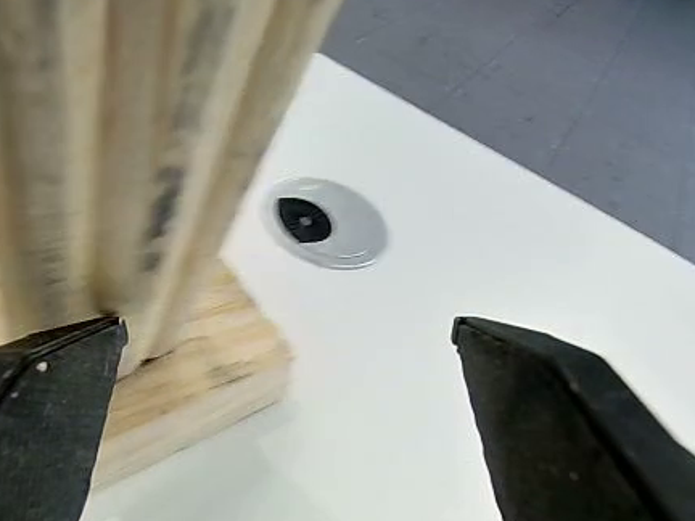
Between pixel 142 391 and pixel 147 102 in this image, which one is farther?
pixel 142 391

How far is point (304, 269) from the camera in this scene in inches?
8.10

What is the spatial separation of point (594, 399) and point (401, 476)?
4.16 inches

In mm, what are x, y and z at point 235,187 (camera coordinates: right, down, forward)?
(-20, -13, 88)

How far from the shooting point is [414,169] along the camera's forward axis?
282 millimetres

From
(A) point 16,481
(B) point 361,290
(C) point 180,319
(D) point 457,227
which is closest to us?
(A) point 16,481

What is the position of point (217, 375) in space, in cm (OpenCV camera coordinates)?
(-3.7, 3.3, 13.4)

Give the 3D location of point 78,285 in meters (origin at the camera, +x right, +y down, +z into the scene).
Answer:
(-0.051, 0.005, 0.088)

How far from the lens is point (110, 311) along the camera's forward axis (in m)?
0.097

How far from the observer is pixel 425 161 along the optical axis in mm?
291

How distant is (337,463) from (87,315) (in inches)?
3.61

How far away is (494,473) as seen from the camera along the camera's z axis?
85 mm

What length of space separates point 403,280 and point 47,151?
168mm

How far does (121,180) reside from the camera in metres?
0.074

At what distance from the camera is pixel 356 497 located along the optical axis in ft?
0.477

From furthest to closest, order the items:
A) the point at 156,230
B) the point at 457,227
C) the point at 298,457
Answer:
1. the point at 457,227
2. the point at 298,457
3. the point at 156,230

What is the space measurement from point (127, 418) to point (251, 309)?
5.1 cm

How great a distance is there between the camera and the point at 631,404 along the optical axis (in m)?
0.066

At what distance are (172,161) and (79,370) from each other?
0.037 metres

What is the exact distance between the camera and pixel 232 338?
144 mm

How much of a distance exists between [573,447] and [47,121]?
81mm

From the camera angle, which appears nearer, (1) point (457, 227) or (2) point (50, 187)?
(2) point (50, 187)

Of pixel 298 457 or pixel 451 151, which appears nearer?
pixel 298 457
